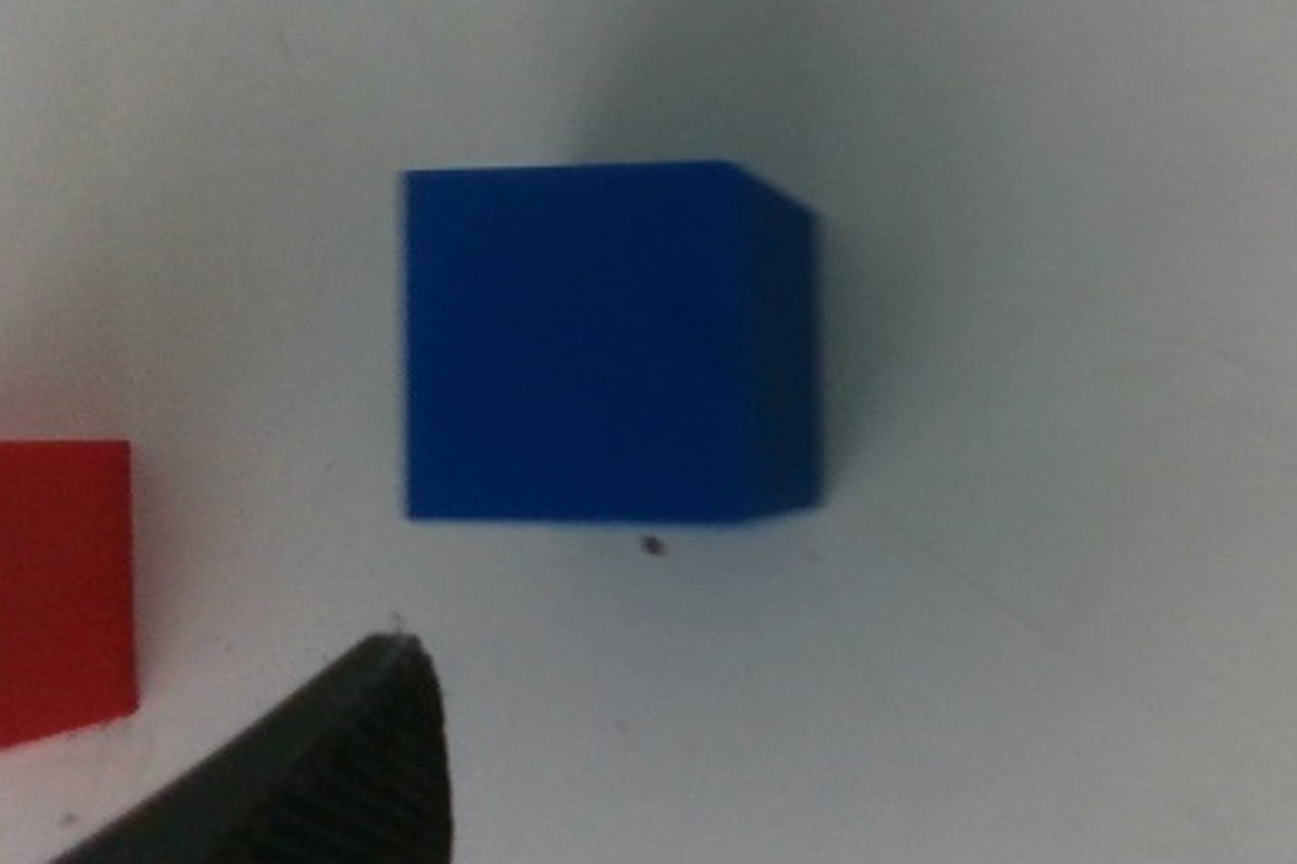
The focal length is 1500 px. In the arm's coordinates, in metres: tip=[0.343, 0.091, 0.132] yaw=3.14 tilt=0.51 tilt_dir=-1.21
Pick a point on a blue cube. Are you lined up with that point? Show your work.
Blue cube: pixel (611, 341)
Spot straight below the gripper: (1007, 656)
Offset right in the image ~ -0.048 m
Offset up in the image ~ 0.045 m
Image right, in the arm's axes = (cos(yaw), sin(yaw)) = (cos(3.14), sin(3.14)) = (-1.000, 0.002)
Image up, in the arm's axes = (-sin(yaw), cos(yaw)) = (-0.002, -1.000)
Move = offset right * image right + offset up * image up = -0.048 * (-1.000, 0.002) + 0.045 * (-0.002, -1.000) = (0.048, -0.045) m
Target = tip + move = (0.343, 0.091) + (0.048, -0.045) = (0.391, 0.046) m
Length of the move = sqrt(0.048**2 + (-0.045)**2) = 0.066 m
Lined up (within 0.02 m)? 0.066 >= 0.02, so no
